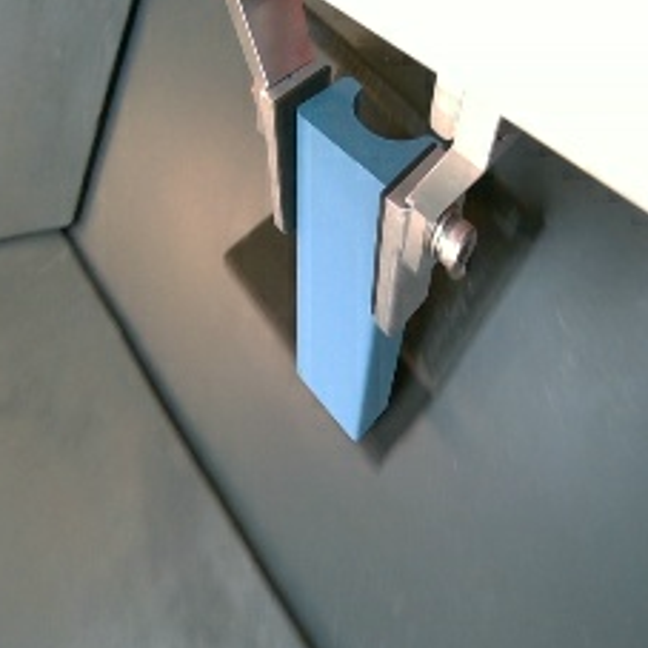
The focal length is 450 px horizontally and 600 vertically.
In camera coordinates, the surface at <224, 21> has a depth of 282 millimetres.
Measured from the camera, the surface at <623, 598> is 189 millimetres away.
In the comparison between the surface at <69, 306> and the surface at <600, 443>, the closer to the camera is the surface at <600, 443>.
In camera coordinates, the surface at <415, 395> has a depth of 220 millimetres.
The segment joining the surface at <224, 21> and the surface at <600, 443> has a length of 273 millimetres.
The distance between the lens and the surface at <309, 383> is 203 millimetres.
